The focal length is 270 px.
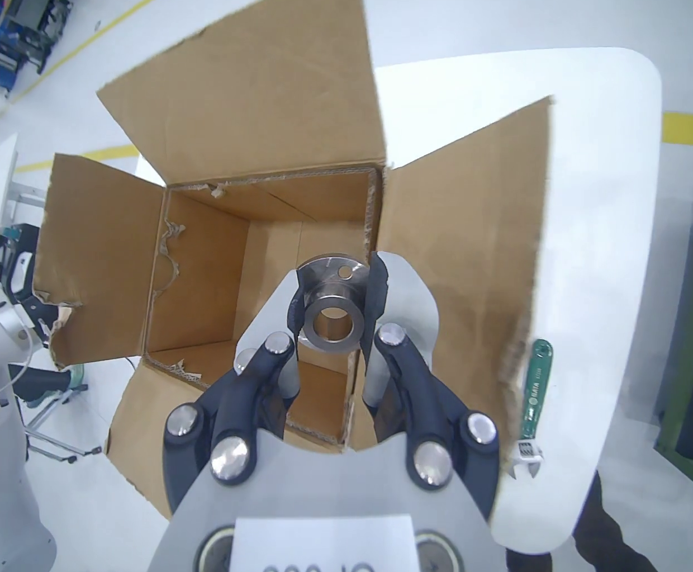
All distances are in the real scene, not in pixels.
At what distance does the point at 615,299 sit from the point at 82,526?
3.311 meters

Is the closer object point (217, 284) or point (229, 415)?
point (229, 415)

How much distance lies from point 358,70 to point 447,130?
0.229 meters

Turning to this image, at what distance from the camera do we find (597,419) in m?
0.272

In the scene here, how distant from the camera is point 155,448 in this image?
0.893ft

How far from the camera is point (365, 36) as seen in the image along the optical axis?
15.1 centimetres

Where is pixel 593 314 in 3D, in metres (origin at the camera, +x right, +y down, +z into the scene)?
(0.260, 0.031, 0.278)

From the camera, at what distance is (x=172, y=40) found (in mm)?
1651

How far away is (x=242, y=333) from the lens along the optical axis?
0.463 m

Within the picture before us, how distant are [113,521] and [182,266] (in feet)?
8.040

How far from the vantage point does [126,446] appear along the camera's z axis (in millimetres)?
285

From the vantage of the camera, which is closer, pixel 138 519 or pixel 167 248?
pixel 167 248

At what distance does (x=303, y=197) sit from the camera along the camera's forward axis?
0.307 meters

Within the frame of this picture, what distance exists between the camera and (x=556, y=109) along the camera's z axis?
0.295 m

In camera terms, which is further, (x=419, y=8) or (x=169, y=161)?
(x=419, y=8)

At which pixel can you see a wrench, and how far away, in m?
[534, 395], 0.293 m

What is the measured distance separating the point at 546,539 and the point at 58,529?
3.692m

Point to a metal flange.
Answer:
[330, 326]

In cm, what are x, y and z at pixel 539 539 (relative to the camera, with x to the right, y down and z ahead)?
(21.8, 28.7, 28.6)
